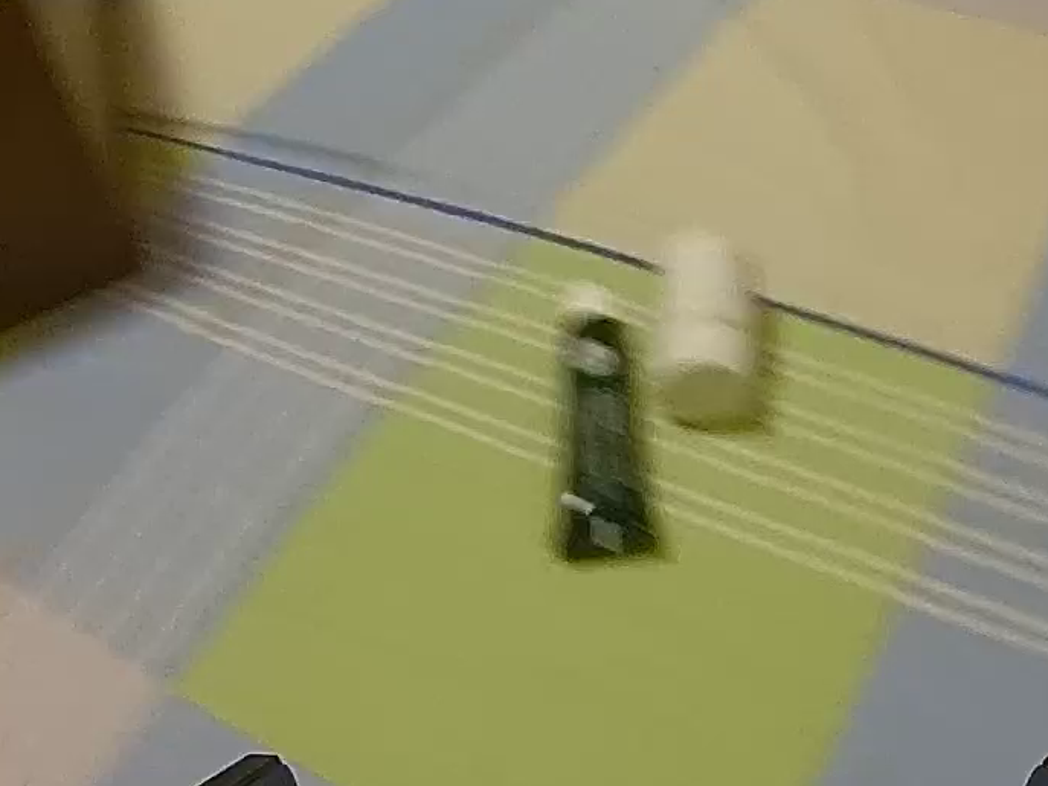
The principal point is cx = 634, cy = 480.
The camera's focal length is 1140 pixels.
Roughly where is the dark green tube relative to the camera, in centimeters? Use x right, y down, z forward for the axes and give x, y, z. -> (-1.0, -1.2, 29.0)
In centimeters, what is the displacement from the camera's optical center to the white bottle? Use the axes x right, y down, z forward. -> (1.8, -4.0, 29.1)
